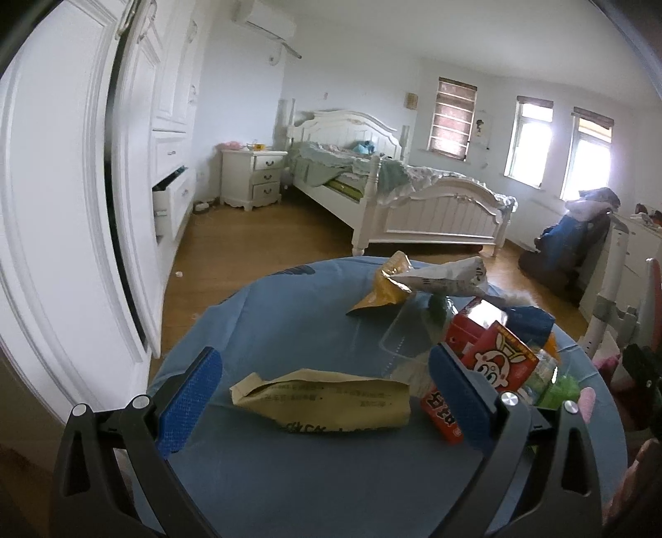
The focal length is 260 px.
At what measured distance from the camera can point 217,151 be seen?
7.368ft

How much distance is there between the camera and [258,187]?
2.410 m

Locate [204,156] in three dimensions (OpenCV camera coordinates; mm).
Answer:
(-1203, -1192, 2122)

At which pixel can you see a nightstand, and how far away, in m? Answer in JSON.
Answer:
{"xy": [252, 178], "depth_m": 2.280}

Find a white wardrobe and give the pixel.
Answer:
(74, 207)

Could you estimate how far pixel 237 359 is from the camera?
0.669 ft

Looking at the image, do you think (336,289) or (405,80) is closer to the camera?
(336,289)

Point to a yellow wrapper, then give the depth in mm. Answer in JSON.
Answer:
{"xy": [384, 289], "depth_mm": 278}

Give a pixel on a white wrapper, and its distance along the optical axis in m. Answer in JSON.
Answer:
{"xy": [447, 277], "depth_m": 0.245}

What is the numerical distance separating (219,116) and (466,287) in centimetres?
274.4

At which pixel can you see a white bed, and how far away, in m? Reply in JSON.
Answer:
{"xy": [393, 198], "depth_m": 1.486}

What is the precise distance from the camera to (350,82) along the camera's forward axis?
2838 mm

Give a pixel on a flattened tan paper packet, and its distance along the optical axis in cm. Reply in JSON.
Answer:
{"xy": [327, 397], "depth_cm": 16.2}

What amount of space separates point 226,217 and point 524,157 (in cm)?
412.2

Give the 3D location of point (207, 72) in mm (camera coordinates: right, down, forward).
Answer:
(-1135, -1962, 1658)

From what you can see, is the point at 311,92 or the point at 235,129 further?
the point at 311,92

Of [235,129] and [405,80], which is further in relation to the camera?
[405,80]

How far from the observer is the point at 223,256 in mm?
1549

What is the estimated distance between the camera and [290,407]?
0.158 meters

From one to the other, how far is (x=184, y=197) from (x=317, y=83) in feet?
8.986

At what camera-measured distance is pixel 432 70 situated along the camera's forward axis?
2.956 meters

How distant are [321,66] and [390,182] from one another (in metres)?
2.575

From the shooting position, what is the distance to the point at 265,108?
254.4 cm
